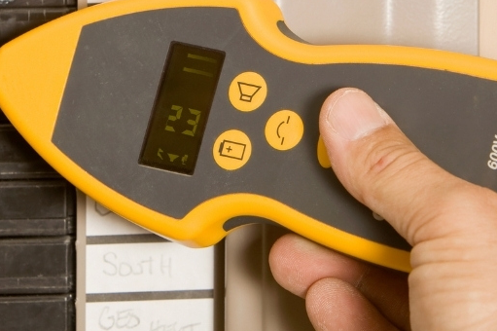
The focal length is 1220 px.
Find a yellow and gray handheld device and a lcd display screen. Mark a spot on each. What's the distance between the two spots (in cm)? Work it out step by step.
Yellow and gray handheld device: at (253, 117), depth ≈ 45.1 cm
Lcd display screen: at (181, 108), depth ≈ 45.4 cm
Offset in the image plane ≈ 2.7 cm
Depth offset = 45.4 − 45.1 = 0.3 cm
Total distance = √(offset in the image plane² + depth offset²) = √(2.7² + 0.3²) = 2.7 cm
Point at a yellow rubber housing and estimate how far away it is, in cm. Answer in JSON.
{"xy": [204, 226], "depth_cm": 45.3}
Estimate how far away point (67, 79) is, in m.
0.457
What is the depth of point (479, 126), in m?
0.432
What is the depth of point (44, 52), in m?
0.457
